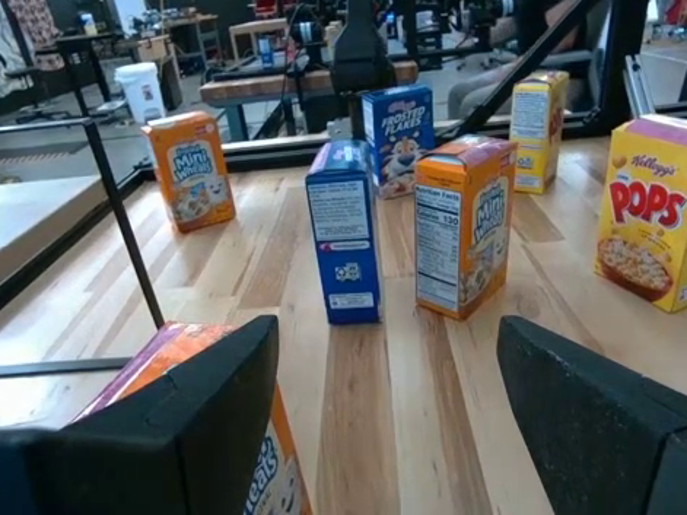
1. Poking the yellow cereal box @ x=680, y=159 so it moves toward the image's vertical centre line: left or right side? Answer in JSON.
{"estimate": "right"}
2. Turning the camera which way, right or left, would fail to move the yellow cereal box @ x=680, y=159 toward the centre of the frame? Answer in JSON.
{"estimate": "left"}
